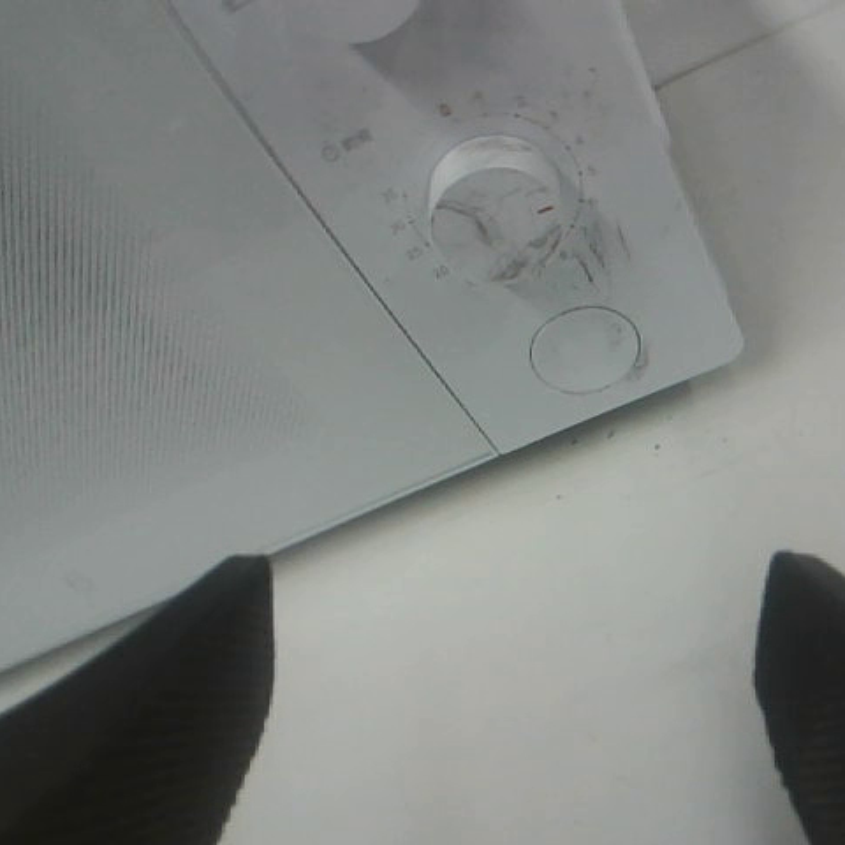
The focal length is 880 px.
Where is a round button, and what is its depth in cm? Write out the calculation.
Location: (585, 347)
Endpoints: (537, 374), (633, 326)
Size in the image = sqrt((633 - 537)^2 + (374 - 326)^2) = 107 px
Real size: about 3.5 cm
Depth = focal length * real size / size in the image = 880 * 3.5 / 107 = 28.8 cm
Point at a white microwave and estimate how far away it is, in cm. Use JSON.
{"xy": [300, 259], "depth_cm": 25.5}
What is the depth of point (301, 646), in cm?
32.4
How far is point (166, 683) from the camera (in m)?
0.085
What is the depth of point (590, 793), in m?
0.233
